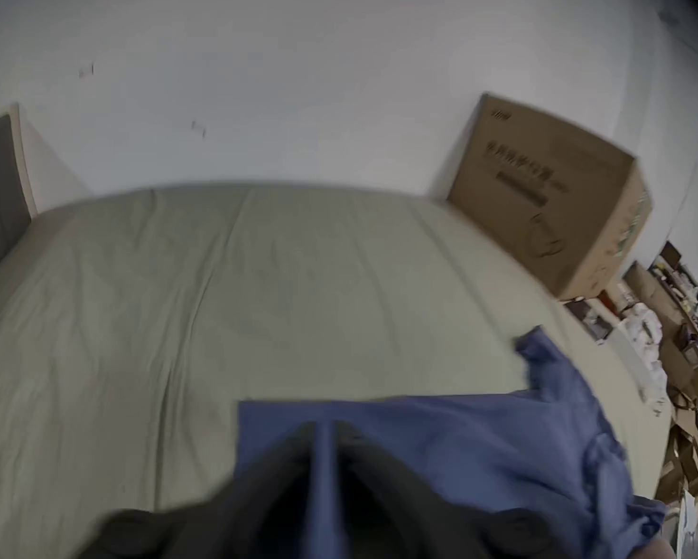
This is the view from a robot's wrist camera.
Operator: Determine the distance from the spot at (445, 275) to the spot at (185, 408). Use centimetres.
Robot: Best guess: 32.4 centimetres.
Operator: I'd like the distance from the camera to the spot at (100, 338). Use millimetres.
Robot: About 169 millimetres.
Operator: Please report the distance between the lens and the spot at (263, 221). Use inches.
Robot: The camera is 12.8 inches from the spot at (263, 221).
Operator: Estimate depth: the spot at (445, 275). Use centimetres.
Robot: That's 34.2 centimetres.
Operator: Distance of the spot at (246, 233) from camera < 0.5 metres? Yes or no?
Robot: yes
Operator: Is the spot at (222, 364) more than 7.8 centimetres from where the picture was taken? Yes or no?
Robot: yes
